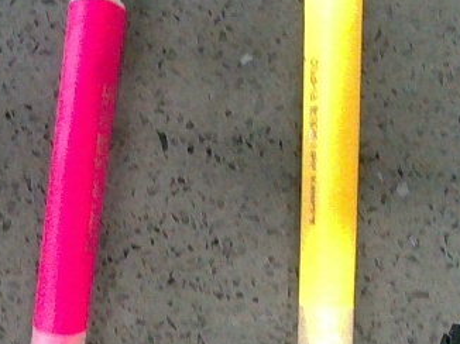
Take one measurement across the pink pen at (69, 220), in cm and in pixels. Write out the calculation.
True span ≈ 1.5 cm
Opposite edges: (45, 218), (98, 224)
Span in pixels = sqrt((98 - 45)^2 + (224 - 218)^2) = 53 px
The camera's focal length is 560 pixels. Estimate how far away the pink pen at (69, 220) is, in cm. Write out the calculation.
Distance from the camera = focal length * true span / span in pixels = 560 * 1.5 / 53 = 15.8 cm
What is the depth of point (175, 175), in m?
0.162
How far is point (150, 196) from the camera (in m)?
0.162
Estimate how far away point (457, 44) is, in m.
0.157
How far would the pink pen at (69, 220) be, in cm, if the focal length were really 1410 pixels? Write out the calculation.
Distance from the camera = focal length * true span / span in pixels = 1410 * 1.5 / 53 = 39.9 cm
